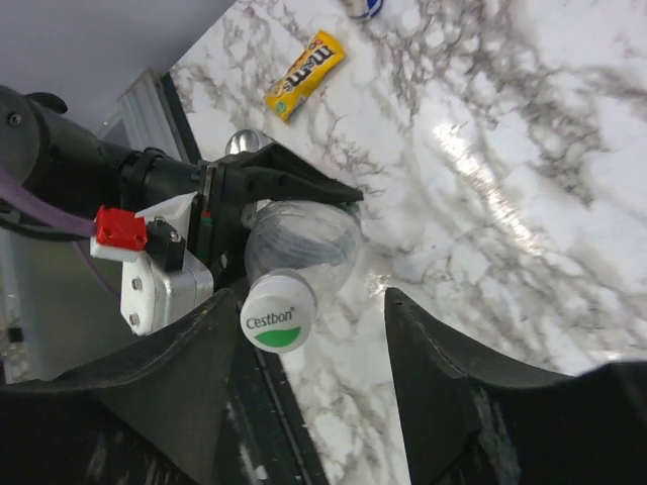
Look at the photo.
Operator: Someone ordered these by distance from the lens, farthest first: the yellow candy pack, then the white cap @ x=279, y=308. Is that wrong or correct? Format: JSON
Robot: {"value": "correct"}
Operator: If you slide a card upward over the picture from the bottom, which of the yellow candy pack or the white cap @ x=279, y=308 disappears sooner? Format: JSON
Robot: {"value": "the white cap"}
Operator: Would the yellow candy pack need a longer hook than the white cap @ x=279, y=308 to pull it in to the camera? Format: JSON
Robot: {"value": "yes"}
